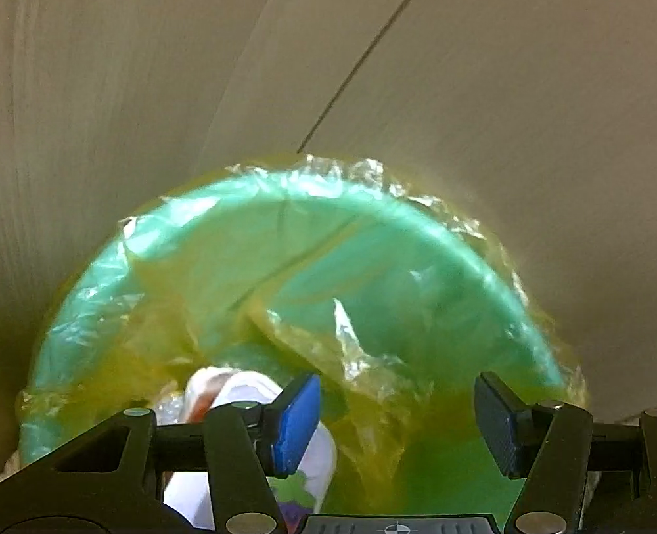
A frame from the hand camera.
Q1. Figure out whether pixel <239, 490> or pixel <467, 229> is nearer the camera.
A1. pixel <239, 490>

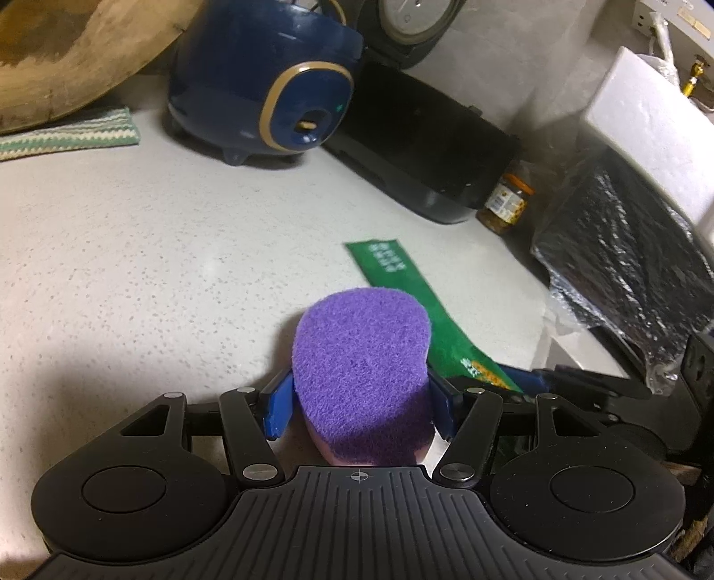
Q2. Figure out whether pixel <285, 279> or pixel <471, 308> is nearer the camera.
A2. pixel <285, 279>

